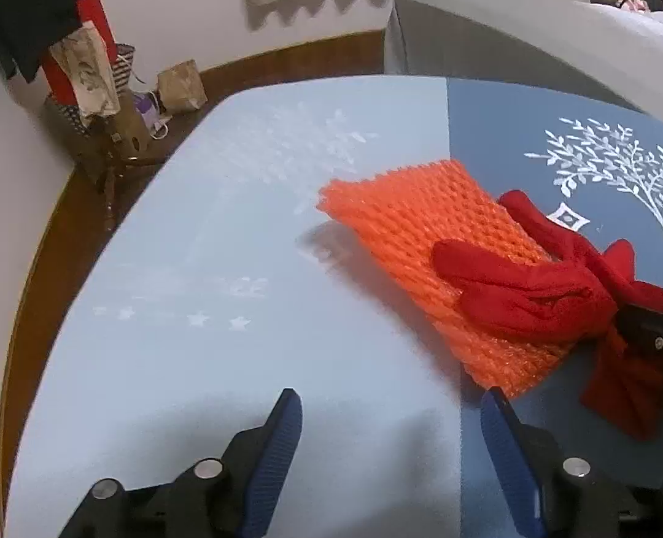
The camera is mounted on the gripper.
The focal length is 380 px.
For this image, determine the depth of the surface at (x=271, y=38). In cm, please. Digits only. 174.7
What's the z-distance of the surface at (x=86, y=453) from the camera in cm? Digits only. 16.6
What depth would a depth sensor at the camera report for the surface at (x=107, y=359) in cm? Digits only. 20.6
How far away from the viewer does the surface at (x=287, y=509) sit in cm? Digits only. 13.9
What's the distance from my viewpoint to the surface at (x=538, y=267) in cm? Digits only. 16.8
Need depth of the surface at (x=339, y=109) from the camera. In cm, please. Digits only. 35.7
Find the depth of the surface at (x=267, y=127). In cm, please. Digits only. 35.5
